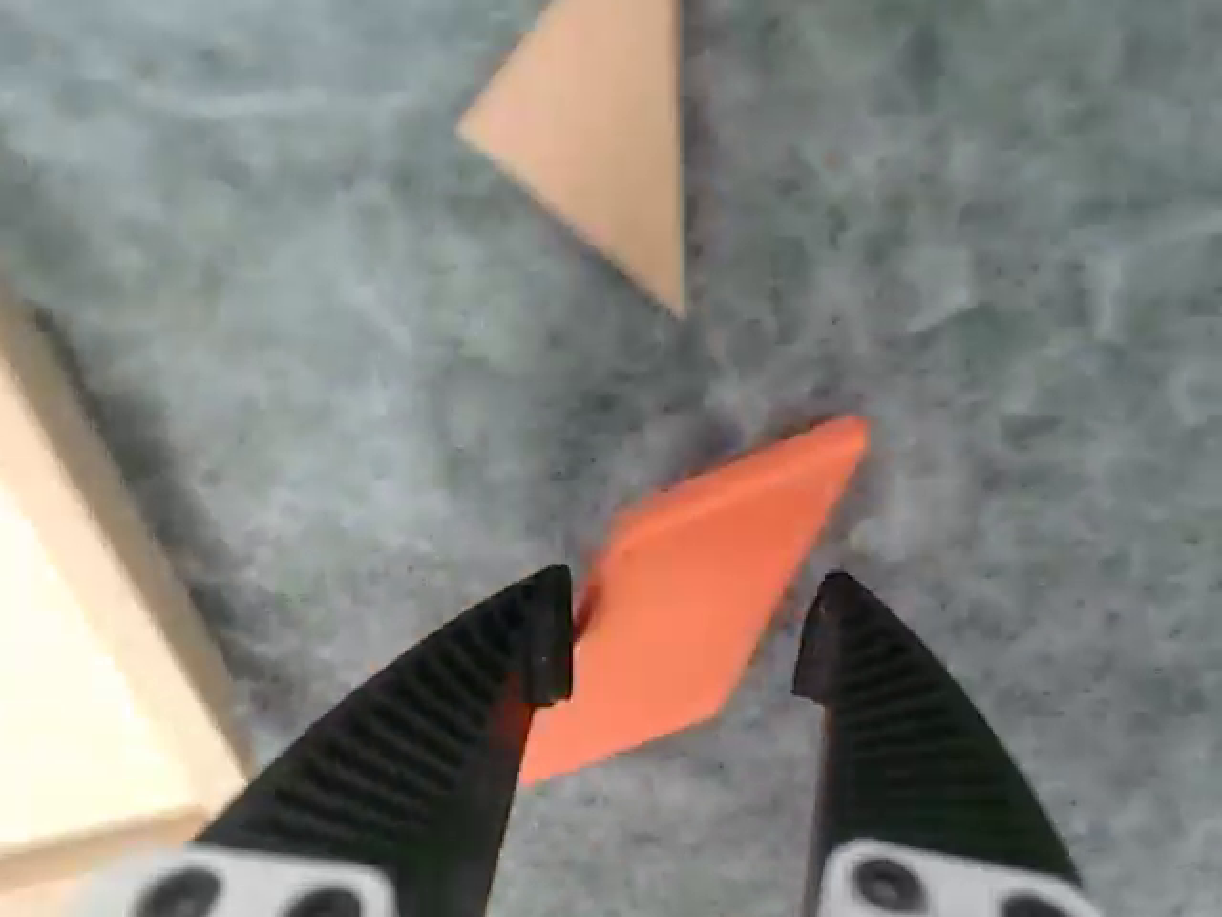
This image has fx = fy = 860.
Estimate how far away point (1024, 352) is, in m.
0.11
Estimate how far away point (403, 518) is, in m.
0.13
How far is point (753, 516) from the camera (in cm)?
11.3
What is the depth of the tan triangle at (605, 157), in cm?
10.0
